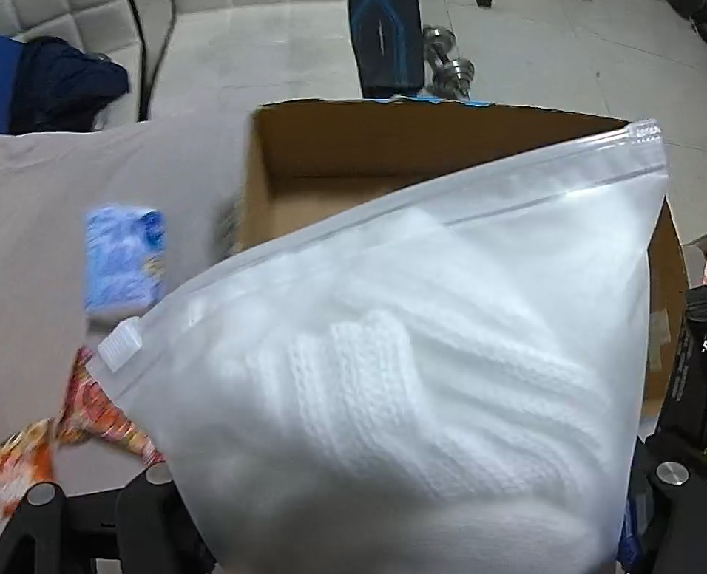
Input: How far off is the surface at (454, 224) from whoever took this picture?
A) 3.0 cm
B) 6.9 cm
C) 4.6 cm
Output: B)
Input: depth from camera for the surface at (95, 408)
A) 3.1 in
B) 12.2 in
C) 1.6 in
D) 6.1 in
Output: B)
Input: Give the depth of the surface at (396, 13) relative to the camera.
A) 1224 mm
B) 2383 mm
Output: A)
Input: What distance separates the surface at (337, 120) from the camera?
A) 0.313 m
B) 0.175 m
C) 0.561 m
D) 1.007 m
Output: A)
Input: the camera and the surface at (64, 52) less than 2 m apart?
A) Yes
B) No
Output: A)
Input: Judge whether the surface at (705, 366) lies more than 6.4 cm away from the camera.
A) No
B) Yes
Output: B)
